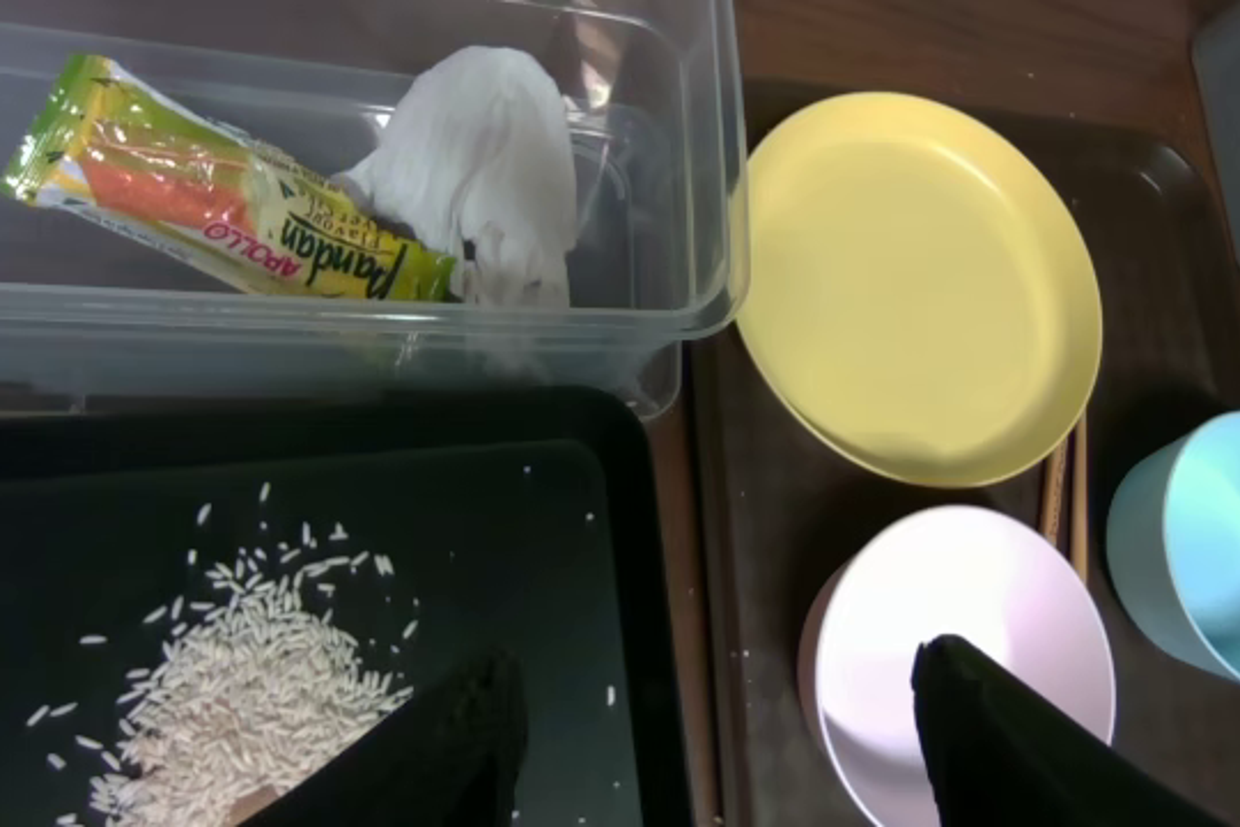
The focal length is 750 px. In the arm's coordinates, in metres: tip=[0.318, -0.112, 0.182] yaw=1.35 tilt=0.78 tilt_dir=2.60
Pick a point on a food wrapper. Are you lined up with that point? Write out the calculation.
Food wrapper: at (152, 171)
Where the gripper would land if lowered vertically: (554, 642)
Error right in the picture ≈ -0.142 m
Error up in the picture ≈ 0.147 m
Picture right, in the arm's axes = (cos(yaw), sin(yaw)) = (cos(1.35), sin(1.35)) = (0.219, 0.976)
Picture up, in the arm's axes = (-sin(yaw), cos(yaw)) = (-0.976, 0.219)
Move = error right × picture right + error up × picture up = -0.142 × (0.219, 0.976) + 0.147 × (-0.976, 0.219) = (-0.175, -0.106) m
Target = tip + move = (0.318, -0.112) + (-0.175, -0.106) = (0.143, -0.218) m
Length of the move = √((-0.175)² + (-0.106)²) = 0.205 m
Lined up (within 0.02 m)? 0.205 ≥ 0.02, so no
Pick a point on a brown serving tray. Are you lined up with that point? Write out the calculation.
Brown serving tray: at (795, 506)
Where the gripper would land if lowered vertically: (554, 642)
Error right in the picture ≈ 0.093 m
Error up in the picture ≈ 0.054 m
Picture right, in the arm's axes = (cos(yaw), sin(yaw)) = (cos(1.35), sin(1.35)) = (0.219, 0.976)
Picture up, in the arm's axes = (-sin(yaw), cos(yaw)) = (-0.976, 0.219)
Move = error right × picture right + error up × picture up = 0.093 × (0.219, 0.976) + 0.054 × (-0.976, 0.219) = (-0.032, 0.103) m
Target = tip + move = (0.318, -0.112) + (-0.032, 0.103) = (0.286, -0.009) m
Length of the move = √((-0.032)² + 0.103²) = 0.108 m
Lined up (within 0.02 m)? 0.108 ≥ 0.02, so no
